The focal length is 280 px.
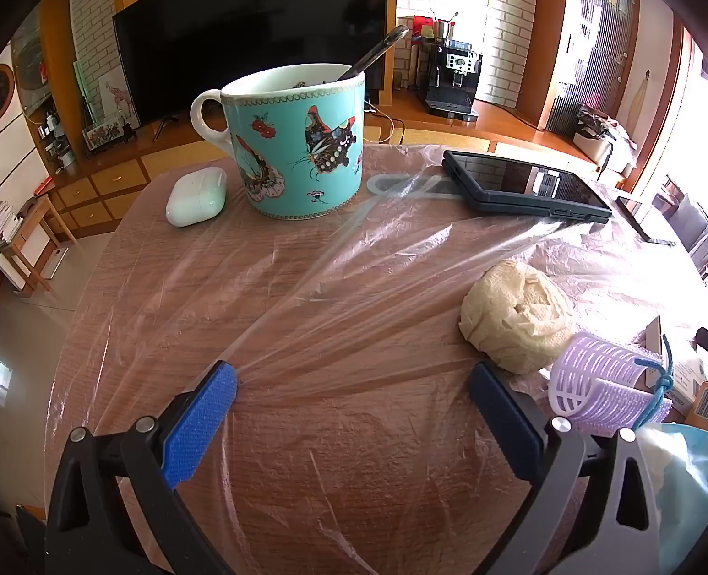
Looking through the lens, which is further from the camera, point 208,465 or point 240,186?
point 240,186

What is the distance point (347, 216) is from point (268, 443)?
129 mm

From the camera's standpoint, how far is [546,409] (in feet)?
0.32

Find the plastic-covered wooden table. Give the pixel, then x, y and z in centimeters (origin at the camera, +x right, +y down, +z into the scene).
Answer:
(308, 448), at (-1.7, 6.1, 9.4)

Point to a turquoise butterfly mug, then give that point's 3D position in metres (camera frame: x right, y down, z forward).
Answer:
(295, 142), at (-0.029, -0.073, 0.125)

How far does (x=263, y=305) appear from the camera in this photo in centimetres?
13.1

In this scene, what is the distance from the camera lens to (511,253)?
0.15 meters

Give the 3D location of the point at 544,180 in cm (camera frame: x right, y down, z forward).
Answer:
(15.9, -8.9, 18.3)

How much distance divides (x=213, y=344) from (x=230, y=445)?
4.8 centimetres

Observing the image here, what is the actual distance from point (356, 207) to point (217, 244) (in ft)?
0.29

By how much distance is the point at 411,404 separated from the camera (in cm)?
10.5

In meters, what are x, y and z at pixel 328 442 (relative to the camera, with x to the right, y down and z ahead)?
(-0.010, 0.059, 0.096)

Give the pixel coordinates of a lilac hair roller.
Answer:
(602, 383)

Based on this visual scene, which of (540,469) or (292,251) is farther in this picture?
(292,251)

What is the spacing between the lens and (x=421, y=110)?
1008 mm

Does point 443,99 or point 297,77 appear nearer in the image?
point 297,77

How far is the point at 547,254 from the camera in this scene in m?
0.15

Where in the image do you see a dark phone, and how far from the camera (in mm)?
(524,185), 174 mm

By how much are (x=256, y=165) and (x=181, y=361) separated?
0.11 meters

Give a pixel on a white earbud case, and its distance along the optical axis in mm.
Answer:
(197, 196), 161 mm

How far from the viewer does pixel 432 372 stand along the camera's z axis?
0.11m

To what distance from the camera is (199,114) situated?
144 millimetres

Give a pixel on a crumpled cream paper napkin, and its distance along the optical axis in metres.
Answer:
(520, 315), 0.100 metres
